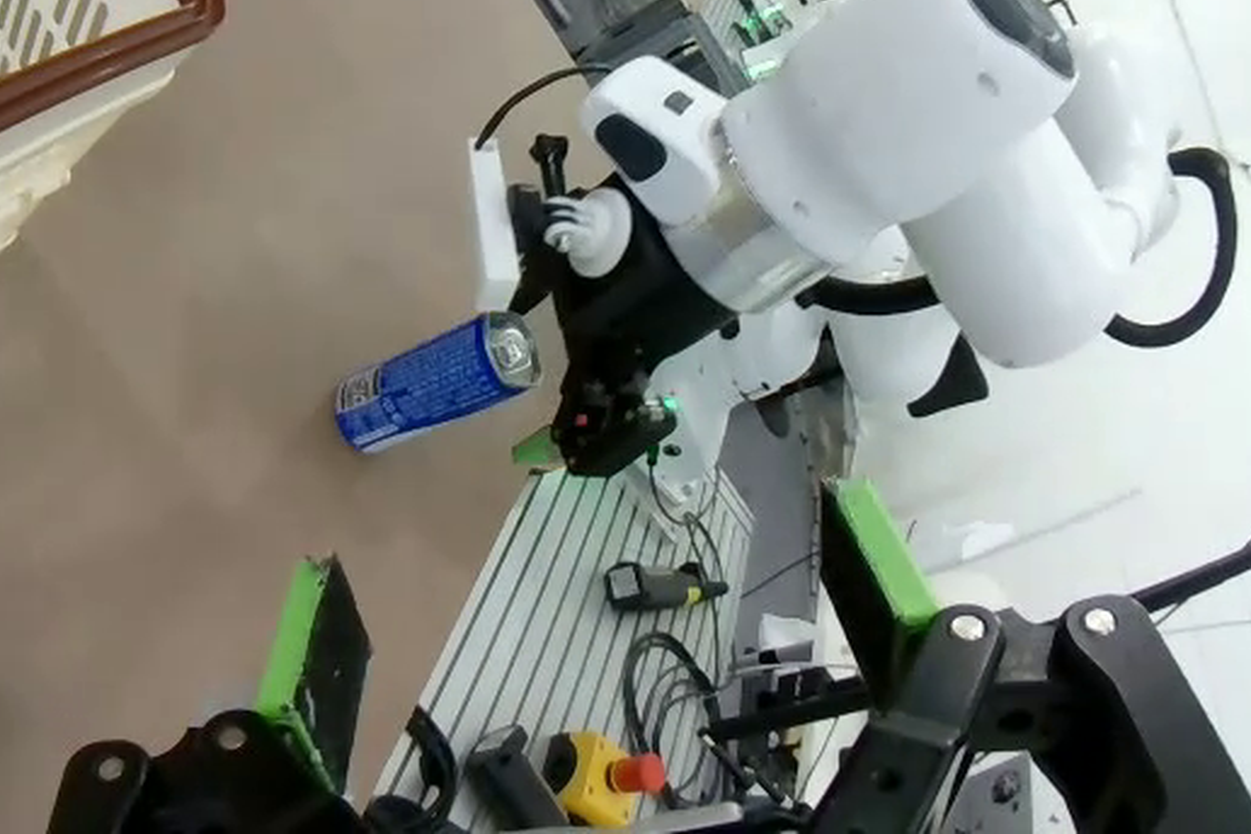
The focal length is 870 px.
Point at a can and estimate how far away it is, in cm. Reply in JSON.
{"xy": [476, 367], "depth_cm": 45.2}
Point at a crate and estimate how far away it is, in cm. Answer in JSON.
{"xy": [6, 3], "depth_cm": 31.4}
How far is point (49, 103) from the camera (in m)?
0.22
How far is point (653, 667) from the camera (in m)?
0.91
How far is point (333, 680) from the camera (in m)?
0.12
